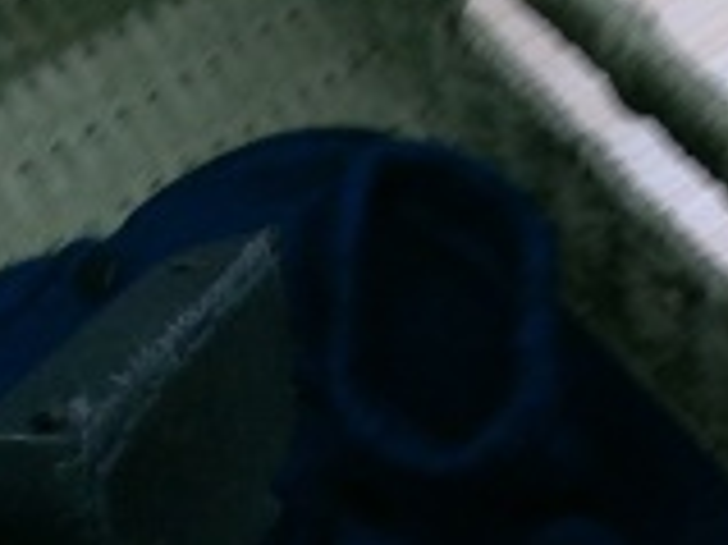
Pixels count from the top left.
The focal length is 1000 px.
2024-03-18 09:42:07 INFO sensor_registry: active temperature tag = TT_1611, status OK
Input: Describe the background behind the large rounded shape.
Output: It is a dim, blurry greenish-grey textured surface, with pale strips at the upper right.
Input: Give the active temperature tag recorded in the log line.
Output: The active temperature tag is TT_1611.
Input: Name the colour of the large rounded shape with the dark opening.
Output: Dark blue
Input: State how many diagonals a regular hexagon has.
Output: A regular hexagon has nine diagonals.
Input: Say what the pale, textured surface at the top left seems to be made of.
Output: It looks like a woven or knitted material, though the blur makes it hard to be certain.
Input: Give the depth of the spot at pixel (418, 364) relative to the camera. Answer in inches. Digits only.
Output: 8.0
